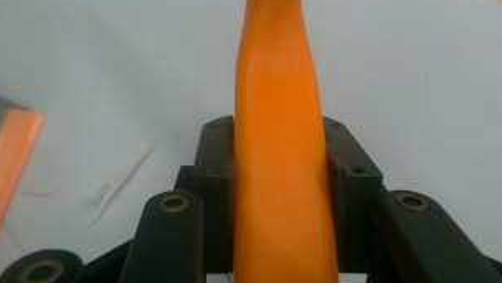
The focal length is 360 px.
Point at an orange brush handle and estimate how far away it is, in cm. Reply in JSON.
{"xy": [286, 270], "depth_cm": 7.2}
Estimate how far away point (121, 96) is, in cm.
19.8
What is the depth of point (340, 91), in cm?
19.9
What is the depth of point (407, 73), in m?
0.206
